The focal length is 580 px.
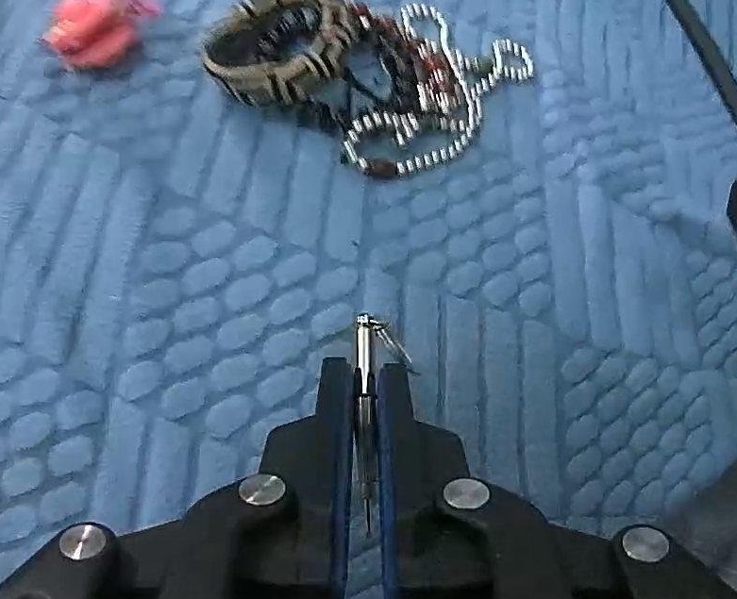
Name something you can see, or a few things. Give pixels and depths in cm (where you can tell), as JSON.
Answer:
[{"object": "silver bead chain", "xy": [433, 123]}, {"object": "key ring", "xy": [367, 349]}, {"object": "patterned bangle", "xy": [273, 52]}, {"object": "pink hair clip", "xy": [93, 33], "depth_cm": 15.0}, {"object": "blue quilt", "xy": [93, 255], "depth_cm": 14.5}]

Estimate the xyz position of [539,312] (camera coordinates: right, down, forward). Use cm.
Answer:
(5.3, 0.5, 17.6)

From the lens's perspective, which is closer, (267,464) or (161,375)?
(267,464)

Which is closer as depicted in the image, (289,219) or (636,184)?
(289,219)

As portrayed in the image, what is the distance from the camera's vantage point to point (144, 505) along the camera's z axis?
128 mm

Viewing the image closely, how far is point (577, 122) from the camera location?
20.9cm

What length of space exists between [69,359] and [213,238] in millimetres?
52

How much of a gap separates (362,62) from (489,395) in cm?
11.9

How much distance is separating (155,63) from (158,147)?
34mm

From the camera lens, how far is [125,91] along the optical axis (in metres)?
0.163

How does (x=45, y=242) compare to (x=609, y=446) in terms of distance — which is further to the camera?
(x=609, y=446)

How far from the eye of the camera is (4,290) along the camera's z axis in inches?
5.25

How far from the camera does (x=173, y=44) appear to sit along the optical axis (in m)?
0.174

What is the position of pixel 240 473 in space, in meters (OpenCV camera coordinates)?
(-0.031, 0.043, 0.137)

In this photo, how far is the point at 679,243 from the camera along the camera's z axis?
0.203 metres

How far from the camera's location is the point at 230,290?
152mm

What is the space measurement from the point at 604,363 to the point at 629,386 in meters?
0.013

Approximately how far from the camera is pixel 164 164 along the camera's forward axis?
15.9cm
